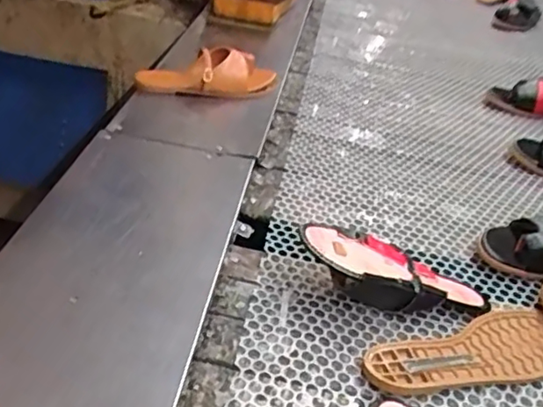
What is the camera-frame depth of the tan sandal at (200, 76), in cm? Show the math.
Edges: (135, 73), (274, 82)
Actual span across the view ≈ 24.0 cm
Apparent span = √((274 - 135)² + (82 - 73)²) = 139 px
Focal length ≈ 610 px
Depth = focal length × actual span / apparent span = 610 × 24.0 / 139 = 105.3 cm
